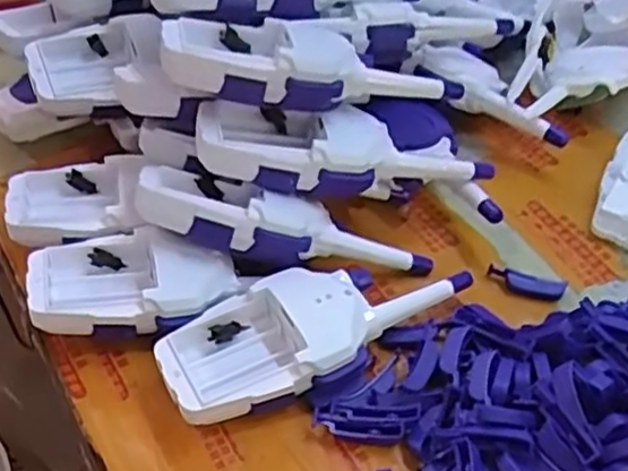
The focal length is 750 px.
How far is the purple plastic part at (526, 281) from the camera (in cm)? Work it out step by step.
Endpoints: (487, 275), (564, 294)
Physical span ≈ 4.5 cm
Span in the image = √((564 − 487)² + (294 − 275)²) = 79 px
Depth = focal length × physical span / span in the image = 750 × 4.5 / 79 = 42.7 cm
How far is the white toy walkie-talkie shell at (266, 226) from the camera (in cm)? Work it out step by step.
Endpoints: (135, 200), (430, 272)
Physical span ≈ 17.0 cm
Span in the image = √((430 − 135)² + (272 − 200)²) = 304 px
Depth = focal length × physical span / span in the image = 750 × 17.0 / 304 = 41.9 cm
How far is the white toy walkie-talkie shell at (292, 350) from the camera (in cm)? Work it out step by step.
Endpoints: (191, 425), (468, 270)
Physical span ≈ 16.5 cm
Span in the image = √((468 − 191)² + (425 − 270)²) = 317 px
Depth = focal length × physical span / span in the image = 750 × 16.5 / 317 = 39.0 cm
